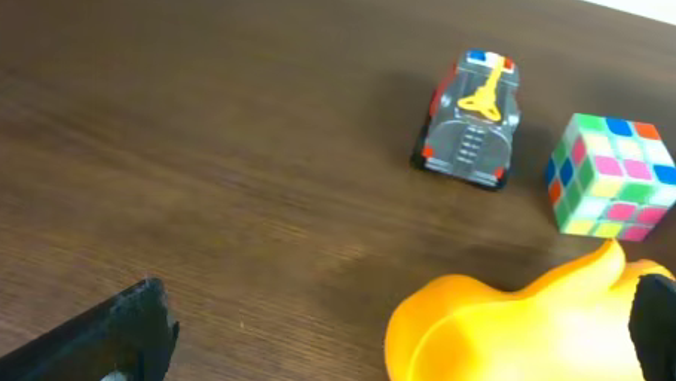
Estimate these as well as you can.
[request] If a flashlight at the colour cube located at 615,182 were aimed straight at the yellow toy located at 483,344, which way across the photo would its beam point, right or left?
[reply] Left.
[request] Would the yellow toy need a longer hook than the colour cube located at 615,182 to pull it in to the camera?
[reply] No.
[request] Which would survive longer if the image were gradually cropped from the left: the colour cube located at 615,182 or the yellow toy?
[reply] The colour cube.
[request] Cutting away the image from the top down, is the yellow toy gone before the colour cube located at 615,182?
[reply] No.
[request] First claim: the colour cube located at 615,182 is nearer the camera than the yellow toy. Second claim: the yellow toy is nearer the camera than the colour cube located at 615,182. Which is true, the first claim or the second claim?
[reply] The second claim.
